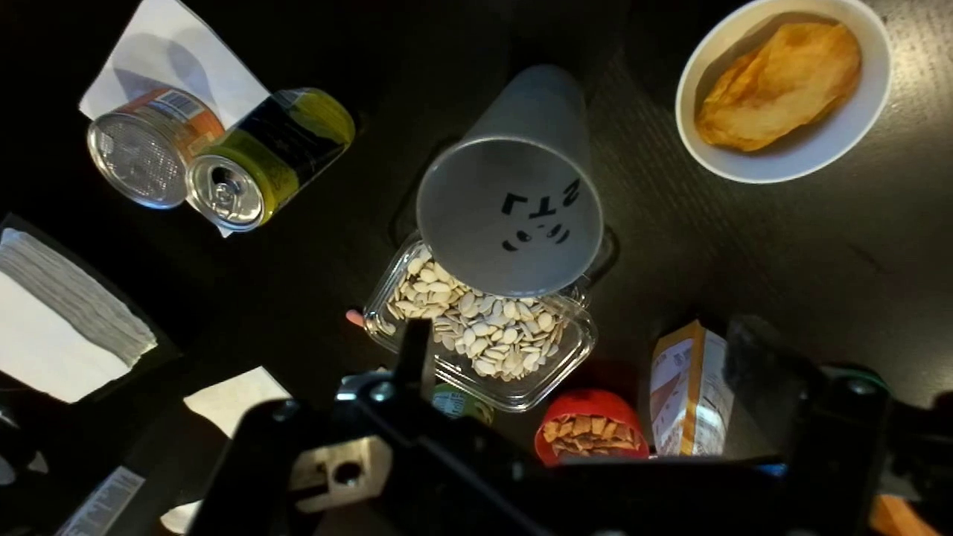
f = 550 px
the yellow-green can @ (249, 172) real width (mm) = 60
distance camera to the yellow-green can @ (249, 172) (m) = 0.339
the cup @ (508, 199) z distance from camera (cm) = 37.3
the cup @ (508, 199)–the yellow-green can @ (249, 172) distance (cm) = 16.6
